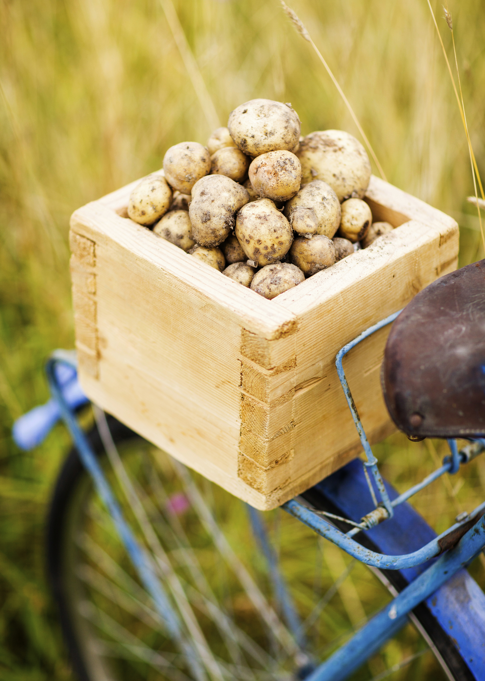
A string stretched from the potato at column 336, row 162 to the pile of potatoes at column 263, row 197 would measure 0.082 m.
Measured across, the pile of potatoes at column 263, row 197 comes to 0.214 m.
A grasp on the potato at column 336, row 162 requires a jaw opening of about 0.067 m.
